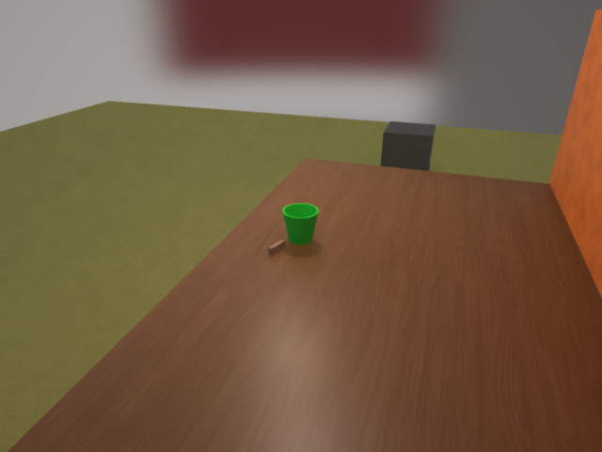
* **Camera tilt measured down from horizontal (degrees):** 27
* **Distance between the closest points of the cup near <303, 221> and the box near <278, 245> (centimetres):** 2.2
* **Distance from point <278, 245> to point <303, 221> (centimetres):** 8.2
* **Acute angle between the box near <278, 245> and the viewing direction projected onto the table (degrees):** 39
